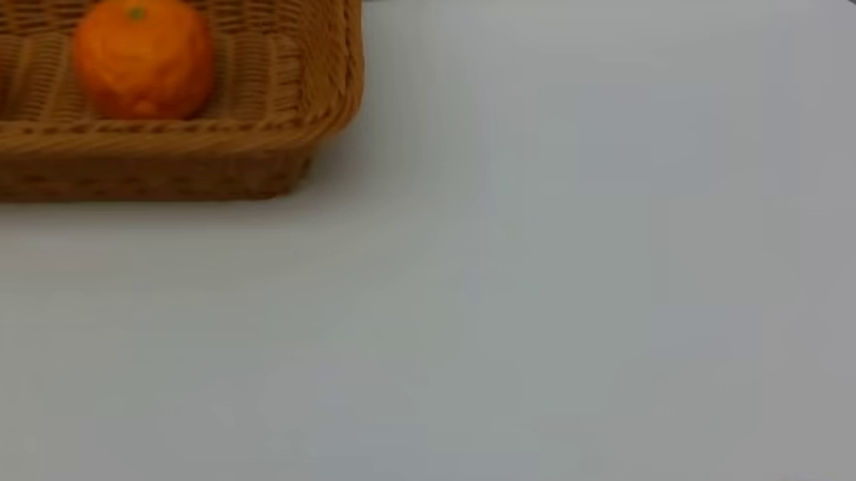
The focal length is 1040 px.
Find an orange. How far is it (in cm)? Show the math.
Pixel: (141, 47)
Endpoints: (73, 56), (212, 56)
Apparent size = 212 - 73 = 139 px
Actual size ~ 7.3 cm
Distance from the camera = focal length * actual size / apparent size = 1040 * 7.3 / 139 = 54.6 cm
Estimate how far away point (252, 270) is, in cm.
52.1
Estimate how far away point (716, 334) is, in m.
0.484
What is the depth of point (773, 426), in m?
0.449
